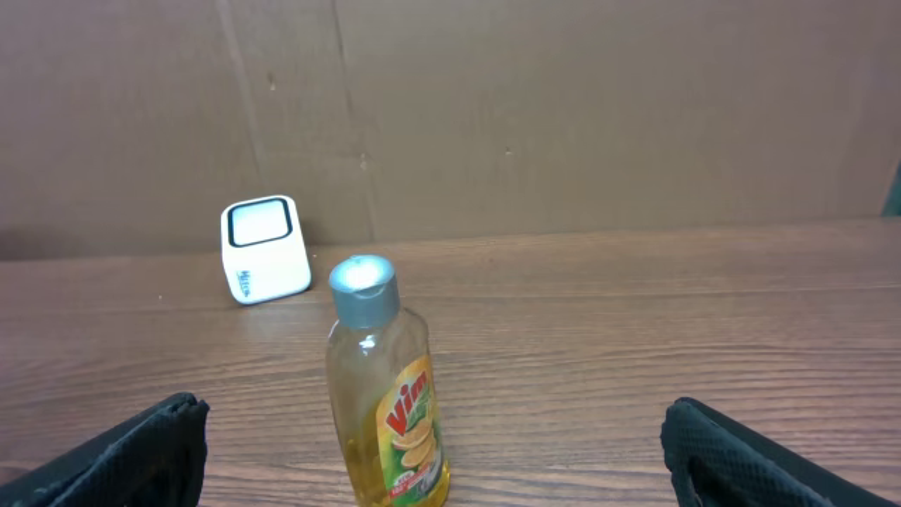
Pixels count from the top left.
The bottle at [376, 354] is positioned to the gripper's left.
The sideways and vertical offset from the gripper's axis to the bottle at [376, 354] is 0.034 m left and 0.062 m down.
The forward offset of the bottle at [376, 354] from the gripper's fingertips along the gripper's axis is 0.104 m.
